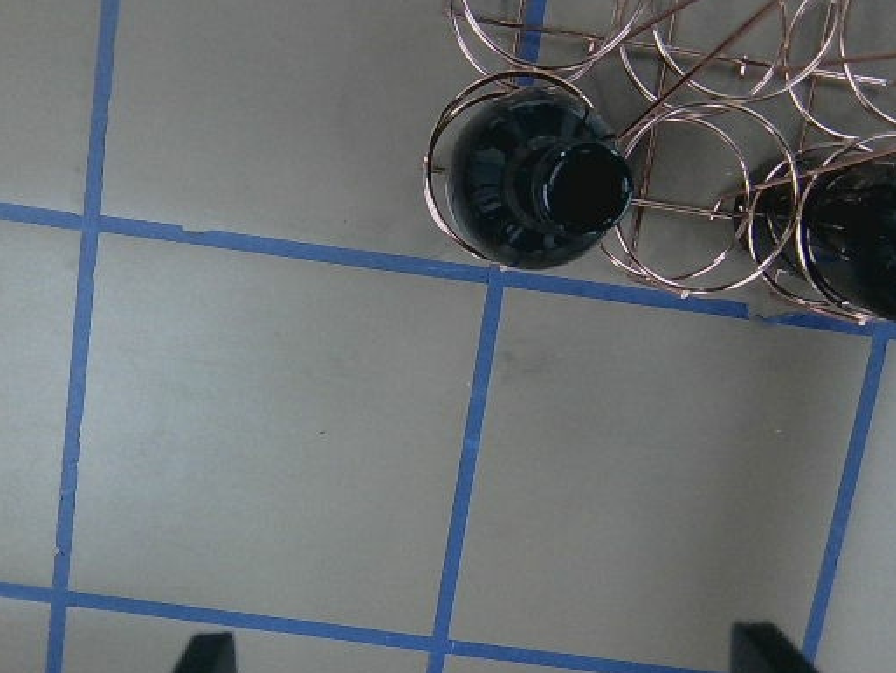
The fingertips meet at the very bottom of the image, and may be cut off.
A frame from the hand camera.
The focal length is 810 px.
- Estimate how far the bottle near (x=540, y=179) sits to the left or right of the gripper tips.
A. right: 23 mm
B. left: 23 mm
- A
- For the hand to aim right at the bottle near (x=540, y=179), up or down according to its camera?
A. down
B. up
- B
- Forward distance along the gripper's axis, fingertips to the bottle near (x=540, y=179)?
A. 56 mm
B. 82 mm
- B
